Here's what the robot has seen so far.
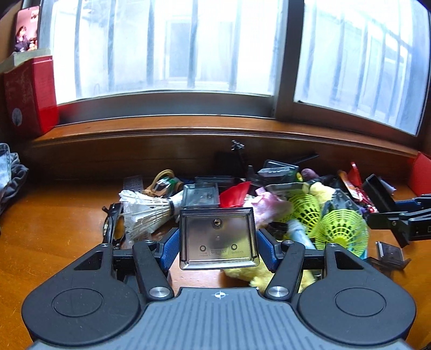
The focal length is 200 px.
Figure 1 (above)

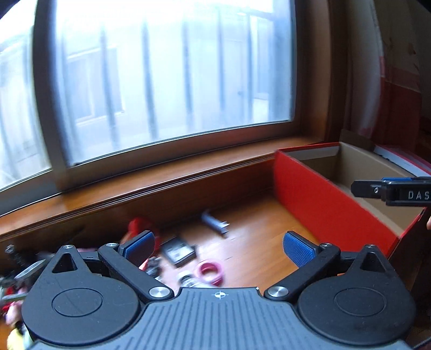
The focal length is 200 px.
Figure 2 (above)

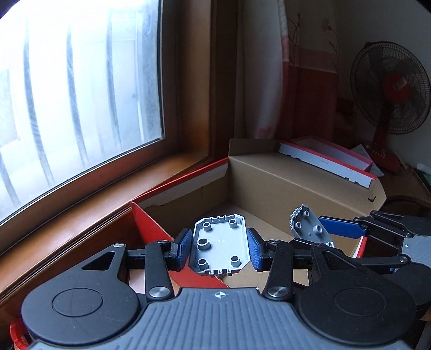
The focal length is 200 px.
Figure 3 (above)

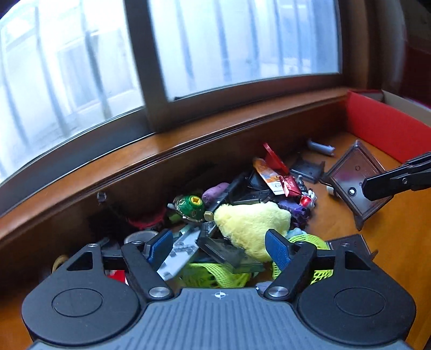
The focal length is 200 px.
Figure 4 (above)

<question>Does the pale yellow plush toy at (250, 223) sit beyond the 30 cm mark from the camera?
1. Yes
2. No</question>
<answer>2.</answer>
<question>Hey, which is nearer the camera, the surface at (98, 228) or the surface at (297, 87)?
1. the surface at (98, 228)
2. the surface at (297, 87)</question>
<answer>1.</answer>
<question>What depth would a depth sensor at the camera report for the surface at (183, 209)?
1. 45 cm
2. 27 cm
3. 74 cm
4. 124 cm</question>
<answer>2.</answer>
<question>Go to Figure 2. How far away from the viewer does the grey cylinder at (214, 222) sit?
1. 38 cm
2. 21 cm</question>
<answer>1.</answer>
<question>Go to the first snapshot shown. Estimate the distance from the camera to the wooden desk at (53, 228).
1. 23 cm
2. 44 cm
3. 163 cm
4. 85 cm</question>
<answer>1.</answer>
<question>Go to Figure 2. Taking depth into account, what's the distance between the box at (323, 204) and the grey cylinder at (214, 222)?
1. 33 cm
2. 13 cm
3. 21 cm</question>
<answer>3.</answer>
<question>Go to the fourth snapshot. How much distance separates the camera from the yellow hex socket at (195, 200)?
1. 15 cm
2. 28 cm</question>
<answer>2.</answer>
